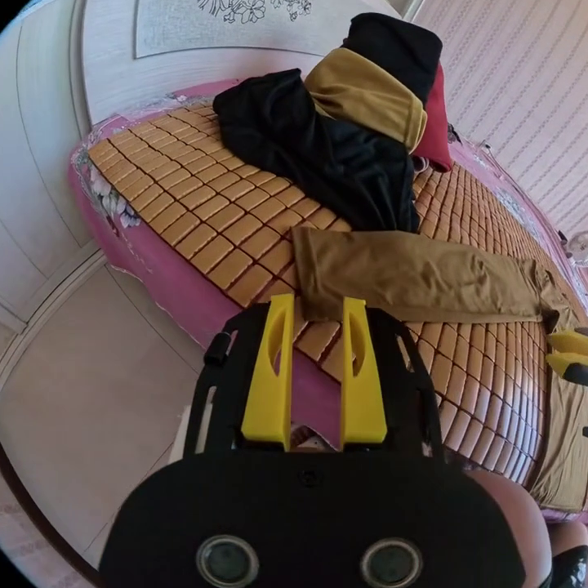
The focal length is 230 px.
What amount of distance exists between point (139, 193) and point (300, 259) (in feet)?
0.655

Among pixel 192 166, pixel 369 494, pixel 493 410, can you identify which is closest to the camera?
pixel 369 494

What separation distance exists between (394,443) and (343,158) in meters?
0.332

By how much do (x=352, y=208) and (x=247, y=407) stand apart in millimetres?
256

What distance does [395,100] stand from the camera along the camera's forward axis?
10.42 inches

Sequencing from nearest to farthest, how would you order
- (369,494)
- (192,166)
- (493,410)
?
(369,494)
(493,410)
(192,166)

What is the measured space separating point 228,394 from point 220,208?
0.204 meters

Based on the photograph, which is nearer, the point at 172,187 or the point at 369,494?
the point at 369,494

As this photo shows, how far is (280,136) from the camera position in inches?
10.90

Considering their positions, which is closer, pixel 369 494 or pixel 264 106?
pixel 369 494

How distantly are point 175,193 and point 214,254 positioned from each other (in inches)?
3.88

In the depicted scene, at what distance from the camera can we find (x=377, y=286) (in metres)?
0.216

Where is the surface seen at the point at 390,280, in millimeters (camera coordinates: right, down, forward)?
(99, -14, 222)

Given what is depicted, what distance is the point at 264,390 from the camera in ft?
0.238

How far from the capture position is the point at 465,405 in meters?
0.174

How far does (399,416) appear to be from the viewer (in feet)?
0.200

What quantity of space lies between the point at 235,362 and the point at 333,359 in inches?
4.30

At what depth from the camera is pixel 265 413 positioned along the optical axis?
2.60 inches

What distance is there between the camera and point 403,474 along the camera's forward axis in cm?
4.2

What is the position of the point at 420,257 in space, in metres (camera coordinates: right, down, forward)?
(0.151, -0.045, 0.249)

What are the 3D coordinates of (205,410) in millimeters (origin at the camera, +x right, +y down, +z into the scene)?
(-31, 39, 71)

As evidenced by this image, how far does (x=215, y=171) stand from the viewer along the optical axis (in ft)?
0.827
